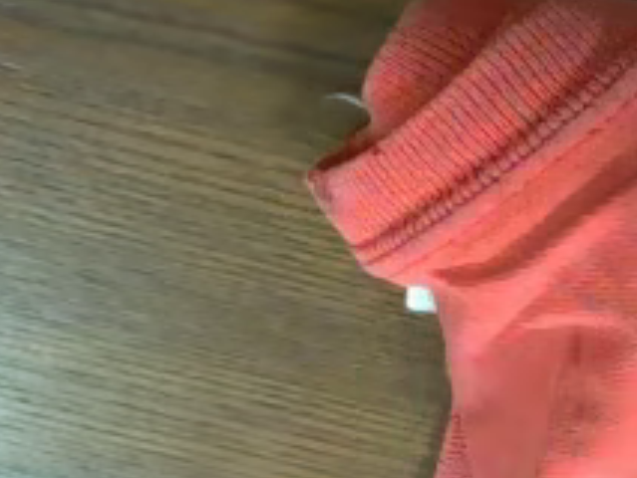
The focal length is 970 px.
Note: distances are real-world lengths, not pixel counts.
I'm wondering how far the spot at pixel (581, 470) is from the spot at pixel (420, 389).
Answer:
42 mm
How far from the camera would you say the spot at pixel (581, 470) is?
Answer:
151 mm
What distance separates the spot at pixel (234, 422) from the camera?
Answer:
194 mm
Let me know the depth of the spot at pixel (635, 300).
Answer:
142 mm
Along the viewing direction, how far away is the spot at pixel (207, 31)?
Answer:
173 mm
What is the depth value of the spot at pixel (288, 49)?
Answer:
171 mm
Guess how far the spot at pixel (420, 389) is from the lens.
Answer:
185 mm
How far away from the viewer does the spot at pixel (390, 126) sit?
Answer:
147 mm
